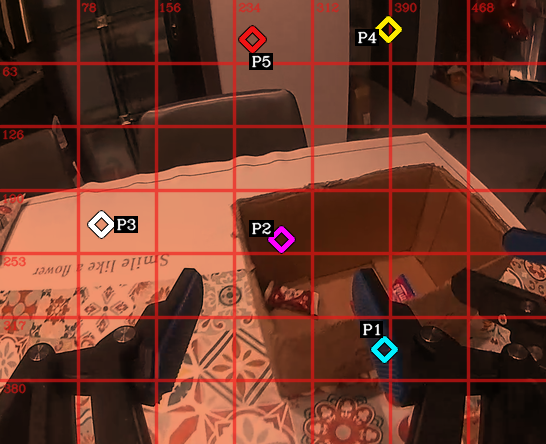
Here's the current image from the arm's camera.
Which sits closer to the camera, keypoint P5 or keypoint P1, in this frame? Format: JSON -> {"value": "keypoint P1"}
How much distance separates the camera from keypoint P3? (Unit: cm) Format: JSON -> {"value_cm": 51.5}
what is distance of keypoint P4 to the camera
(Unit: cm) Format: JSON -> {"value_cm": 260.7}
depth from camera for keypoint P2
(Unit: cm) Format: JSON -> {"value_cm": 33.1}
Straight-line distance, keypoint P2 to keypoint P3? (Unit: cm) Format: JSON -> {"value_cm": 37.5}
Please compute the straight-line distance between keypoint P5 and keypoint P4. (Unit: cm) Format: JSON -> {"value_cm": 230.1}
